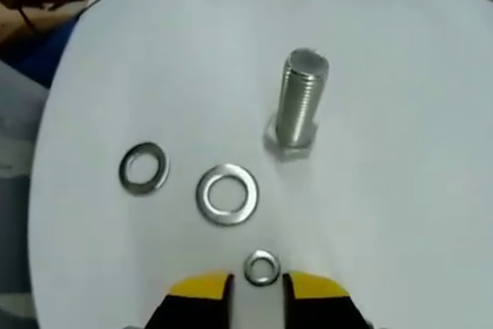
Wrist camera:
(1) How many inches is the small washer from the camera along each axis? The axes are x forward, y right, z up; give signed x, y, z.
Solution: (4.9, 0.3, -2.1)
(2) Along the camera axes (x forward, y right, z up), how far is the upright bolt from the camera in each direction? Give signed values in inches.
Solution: (4.2, 0.9, 1.1)
